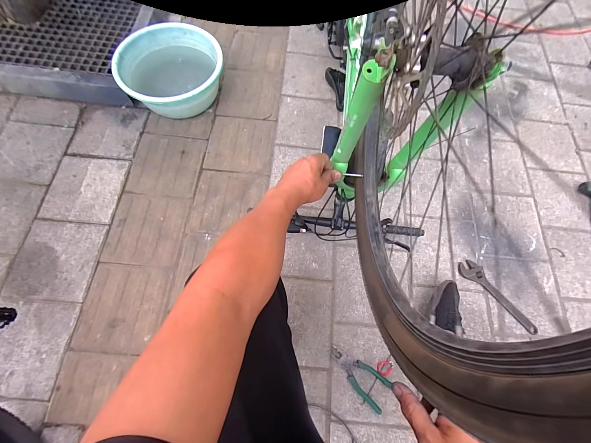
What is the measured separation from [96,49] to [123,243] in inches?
37.89

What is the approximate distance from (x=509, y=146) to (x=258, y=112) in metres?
1.01

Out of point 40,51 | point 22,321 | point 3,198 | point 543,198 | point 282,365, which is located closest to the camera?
point 282,365

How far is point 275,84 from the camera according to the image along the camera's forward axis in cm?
111.3

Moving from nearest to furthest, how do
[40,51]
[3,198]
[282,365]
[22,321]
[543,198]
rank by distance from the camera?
[282,365] < [22,321] < [3,198] < [543,198] < [40,51]

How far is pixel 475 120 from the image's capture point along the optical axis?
3.553ft

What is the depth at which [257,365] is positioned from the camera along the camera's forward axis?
34.2 cm

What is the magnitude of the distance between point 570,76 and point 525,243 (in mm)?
910

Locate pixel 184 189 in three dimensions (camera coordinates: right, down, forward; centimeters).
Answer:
(-39.0, -11.2, 94.4)

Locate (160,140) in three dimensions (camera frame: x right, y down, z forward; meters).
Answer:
(-0.505, -0.303, 1.004)

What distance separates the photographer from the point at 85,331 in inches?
30.27

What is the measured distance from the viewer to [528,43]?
1.26 metres

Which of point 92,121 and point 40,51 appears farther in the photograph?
point 40,51

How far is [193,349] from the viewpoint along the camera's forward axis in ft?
0.69

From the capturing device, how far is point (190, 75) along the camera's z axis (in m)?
1.09

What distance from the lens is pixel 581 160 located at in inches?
41.89

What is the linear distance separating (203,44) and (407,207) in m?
0.99

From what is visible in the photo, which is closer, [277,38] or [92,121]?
[92,121]

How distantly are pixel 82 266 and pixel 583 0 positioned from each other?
8.510ft

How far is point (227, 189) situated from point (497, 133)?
3.557 feet

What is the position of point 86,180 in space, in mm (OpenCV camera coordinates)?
(-722, -141, 927)

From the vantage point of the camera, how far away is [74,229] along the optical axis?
0.87m
